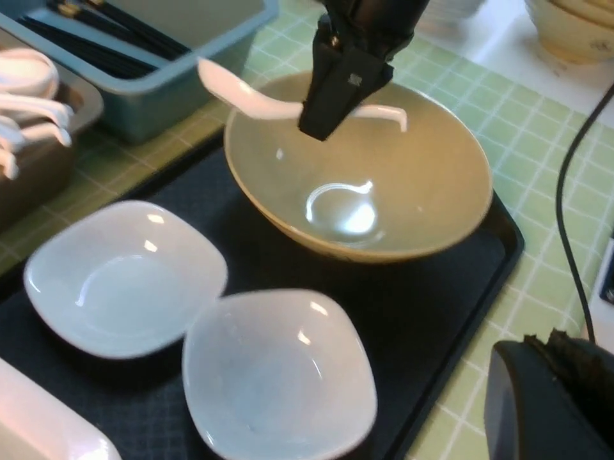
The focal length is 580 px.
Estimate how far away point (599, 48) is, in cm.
75.3
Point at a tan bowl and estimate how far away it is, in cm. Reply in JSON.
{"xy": [377, 193], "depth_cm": 54.7}
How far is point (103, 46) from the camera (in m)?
0.635
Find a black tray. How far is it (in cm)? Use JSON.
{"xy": [416, 302], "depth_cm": 48.1}
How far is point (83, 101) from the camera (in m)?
0.454
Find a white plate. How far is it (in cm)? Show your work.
Pixel: (124, 276)
Opposite edges: (65, 340), (179, 218)
Size in pixels = sqrt((179 - 65)**2 + (340 - 218)**2) = 167 px
Real size ~ 12.6 cm
Distance = focal length * real size / size in pixels = 580 * 12.6 / 167 = 43.8 cm
